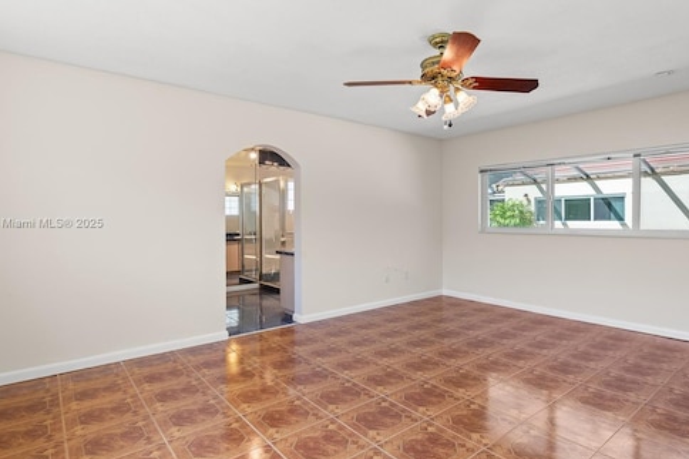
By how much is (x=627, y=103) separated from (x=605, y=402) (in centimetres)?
339

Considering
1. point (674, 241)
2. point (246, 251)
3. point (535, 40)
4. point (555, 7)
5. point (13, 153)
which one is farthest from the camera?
point (246, 251)

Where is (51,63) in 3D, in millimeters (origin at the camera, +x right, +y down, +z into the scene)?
(-2380, -1366, 3380)

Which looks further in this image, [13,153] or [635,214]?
[635,214]

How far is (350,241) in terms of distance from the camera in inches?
208

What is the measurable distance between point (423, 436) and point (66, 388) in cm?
270

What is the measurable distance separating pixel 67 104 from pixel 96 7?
4.08 ft

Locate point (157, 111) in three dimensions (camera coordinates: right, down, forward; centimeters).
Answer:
(-176, -112, 383)

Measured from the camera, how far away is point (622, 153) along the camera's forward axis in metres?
4.23

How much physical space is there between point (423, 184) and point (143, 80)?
398 cm

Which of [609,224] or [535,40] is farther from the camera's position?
[609,224]

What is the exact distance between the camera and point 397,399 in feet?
8.98

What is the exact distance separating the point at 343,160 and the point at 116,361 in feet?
10.8

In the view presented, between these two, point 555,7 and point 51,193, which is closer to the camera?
point 555,7

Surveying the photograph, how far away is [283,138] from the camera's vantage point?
15.2ft

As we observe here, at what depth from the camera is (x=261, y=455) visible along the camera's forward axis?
2170mm

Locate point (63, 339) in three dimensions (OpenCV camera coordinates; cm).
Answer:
(-232, 91, 345)

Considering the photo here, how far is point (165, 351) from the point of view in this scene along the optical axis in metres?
3.89

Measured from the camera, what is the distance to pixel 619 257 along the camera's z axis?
428 centimetres

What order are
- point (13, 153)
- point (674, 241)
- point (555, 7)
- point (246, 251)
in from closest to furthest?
point (555, 7), point (13, 153), point (674, 241), point (246, 251)

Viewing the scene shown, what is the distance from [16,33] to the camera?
9.52ft

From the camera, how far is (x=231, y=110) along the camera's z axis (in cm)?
427

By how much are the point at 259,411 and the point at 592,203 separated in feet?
14.5
